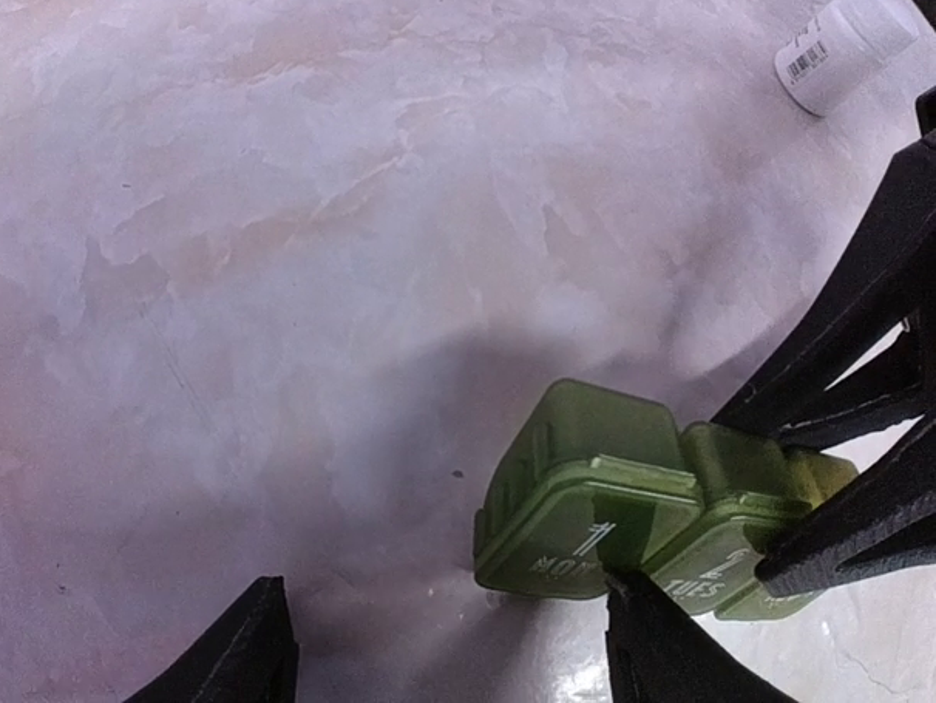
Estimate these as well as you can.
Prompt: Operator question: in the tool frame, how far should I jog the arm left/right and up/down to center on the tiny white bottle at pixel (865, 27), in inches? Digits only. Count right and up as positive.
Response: 5.7, 5.0

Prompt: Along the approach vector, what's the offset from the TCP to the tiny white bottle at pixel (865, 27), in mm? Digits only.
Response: 97

